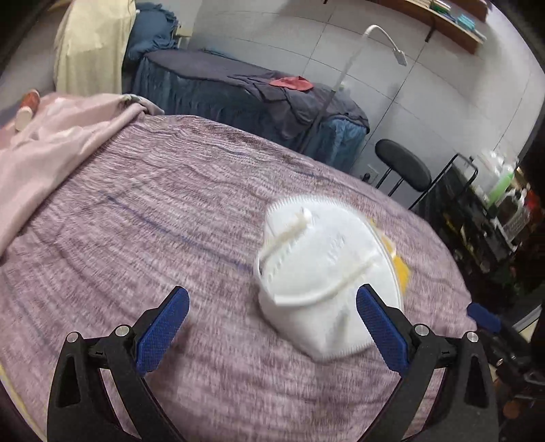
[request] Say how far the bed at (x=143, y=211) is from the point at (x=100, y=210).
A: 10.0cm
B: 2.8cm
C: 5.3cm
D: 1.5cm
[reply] C: 5.3cm
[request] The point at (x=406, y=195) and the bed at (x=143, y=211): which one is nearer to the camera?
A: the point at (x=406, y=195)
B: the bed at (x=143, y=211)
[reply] B: the bed at (x=143, y=211)
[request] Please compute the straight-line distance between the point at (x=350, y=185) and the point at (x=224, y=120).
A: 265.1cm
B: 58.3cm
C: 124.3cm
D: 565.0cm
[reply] B: 58.3cm
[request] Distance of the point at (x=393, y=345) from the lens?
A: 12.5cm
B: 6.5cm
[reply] B: 6.5cm
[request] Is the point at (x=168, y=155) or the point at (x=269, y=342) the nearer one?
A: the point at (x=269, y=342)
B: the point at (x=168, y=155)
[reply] A: the point at (x=269, y=342)
